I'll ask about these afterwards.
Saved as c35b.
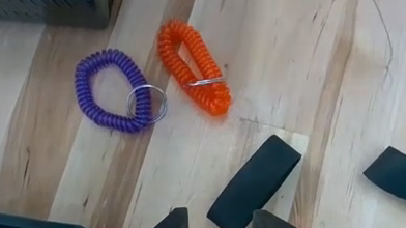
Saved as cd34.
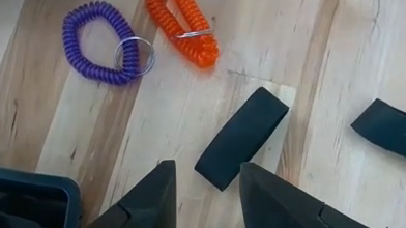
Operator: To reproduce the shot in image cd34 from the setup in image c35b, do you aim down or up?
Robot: down
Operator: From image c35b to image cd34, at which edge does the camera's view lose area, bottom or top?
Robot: top
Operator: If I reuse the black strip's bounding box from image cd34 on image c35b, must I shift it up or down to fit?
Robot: down
